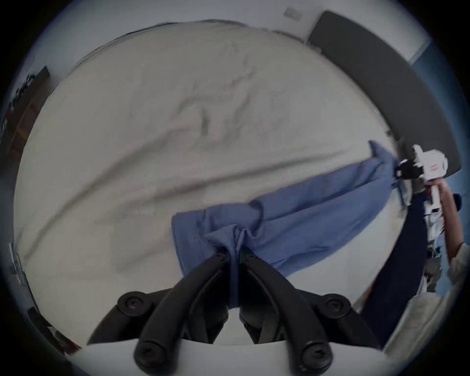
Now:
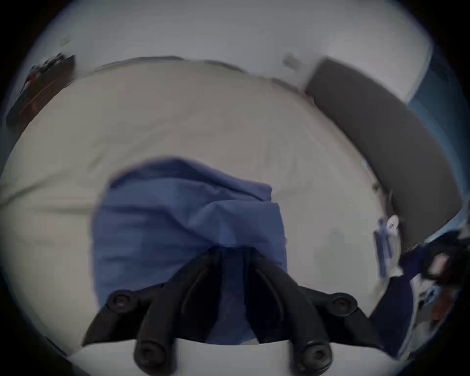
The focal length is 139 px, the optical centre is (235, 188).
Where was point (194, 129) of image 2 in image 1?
[276, 90]
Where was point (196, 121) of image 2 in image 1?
[270, 83]
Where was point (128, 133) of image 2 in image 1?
[223, 95]
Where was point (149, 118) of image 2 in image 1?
[229, 80]
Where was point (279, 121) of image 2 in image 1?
[315, 78]
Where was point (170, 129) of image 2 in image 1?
[259, 91]
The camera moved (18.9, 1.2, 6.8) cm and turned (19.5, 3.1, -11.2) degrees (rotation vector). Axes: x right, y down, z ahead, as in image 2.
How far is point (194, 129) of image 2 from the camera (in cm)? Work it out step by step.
Same point in image 1: (276, 90)
Lens distortion: too large to triangulate
Estimated depth ≈ 25.1 cm
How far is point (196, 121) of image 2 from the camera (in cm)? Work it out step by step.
Same point in image 1: (270, 83)
Lens distortion: too large to triangulate
Estimated depth ≈ 26.7 cm
